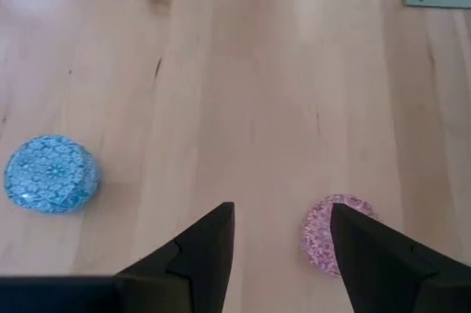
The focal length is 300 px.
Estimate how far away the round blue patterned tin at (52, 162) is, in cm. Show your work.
Actual size ≈ 6.1 cm
Opposite edges: (52, 135), (52, 212)
Size in pixels = 212 - 135 = 77 px
Depth = focal length × actual size / size in pixels = 300 × 6.1 / 77 = 23.8 cm
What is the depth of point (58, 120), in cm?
28.6
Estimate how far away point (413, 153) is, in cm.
28.4
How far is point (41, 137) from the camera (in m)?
0.239
